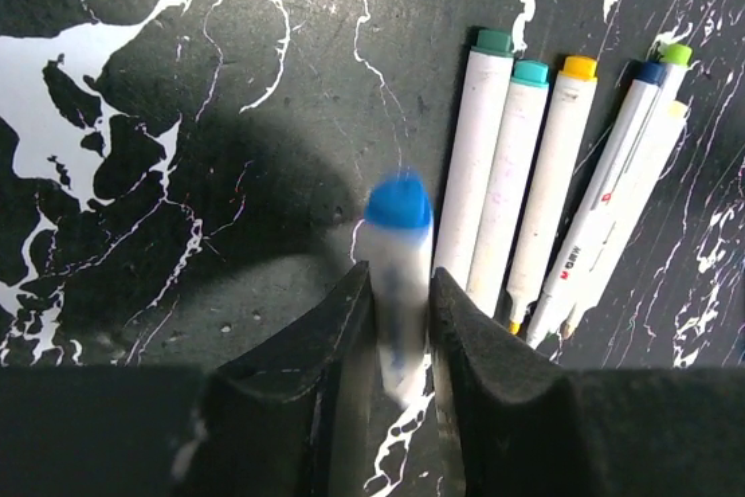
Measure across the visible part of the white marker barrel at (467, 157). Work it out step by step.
Physical span: about 1.2 cm
Edges: (453, 154), (491, 162)
Span in pixels = sqrt((491 - 453)^2 + (162 - 154)^2) = 39 px
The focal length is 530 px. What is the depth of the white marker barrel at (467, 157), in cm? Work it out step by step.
Distance = focal length * physical span / span in pixels = 530 * 1.2 / 39 = 16.3 cm
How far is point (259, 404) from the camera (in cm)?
4.3
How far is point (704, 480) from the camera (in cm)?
2.9
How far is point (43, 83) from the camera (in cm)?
10.8
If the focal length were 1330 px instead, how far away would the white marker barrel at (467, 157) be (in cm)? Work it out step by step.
Distance = focal length * physical span / span in pixels = 1330 * 1.2 / 39 = 40.9 cm
